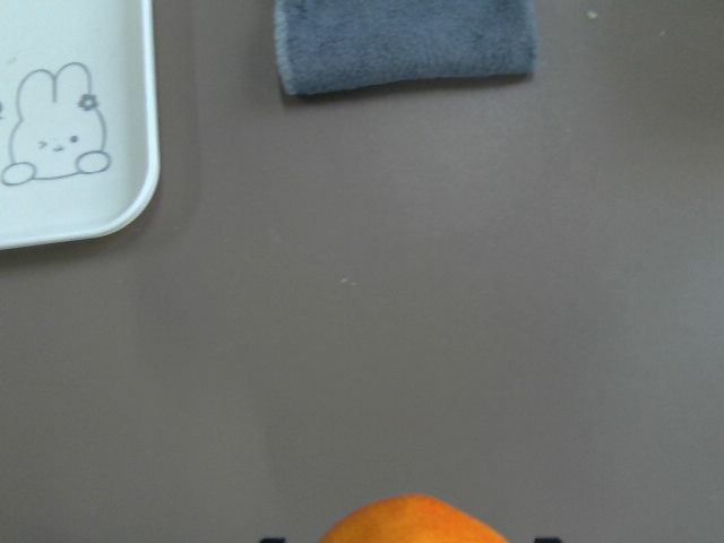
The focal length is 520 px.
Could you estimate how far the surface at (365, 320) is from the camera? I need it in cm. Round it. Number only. 24
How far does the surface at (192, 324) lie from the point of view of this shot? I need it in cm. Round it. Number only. 25
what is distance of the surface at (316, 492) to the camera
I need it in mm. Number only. 231
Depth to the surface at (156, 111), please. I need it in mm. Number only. 267
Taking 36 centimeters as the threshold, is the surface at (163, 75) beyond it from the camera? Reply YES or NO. NO.
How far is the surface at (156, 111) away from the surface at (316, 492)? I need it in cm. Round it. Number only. 20
